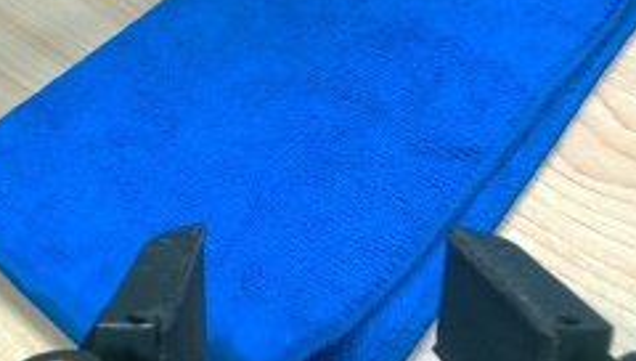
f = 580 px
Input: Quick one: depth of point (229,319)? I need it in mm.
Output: 154
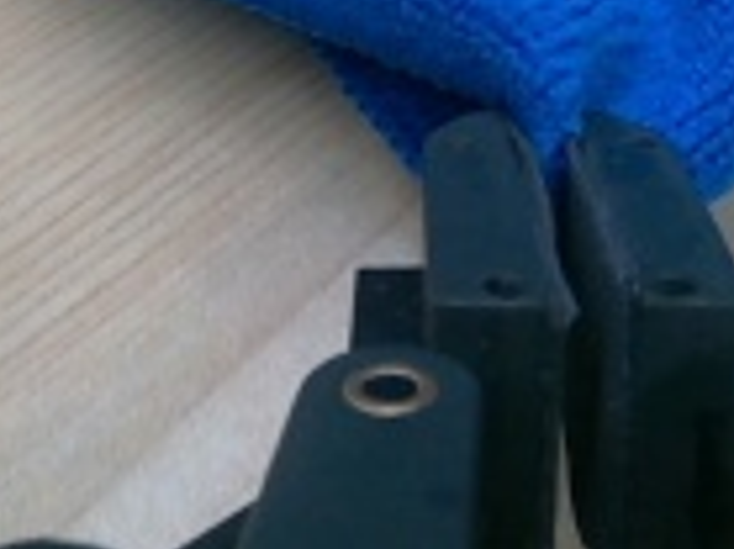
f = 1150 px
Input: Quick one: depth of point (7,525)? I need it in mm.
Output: 119
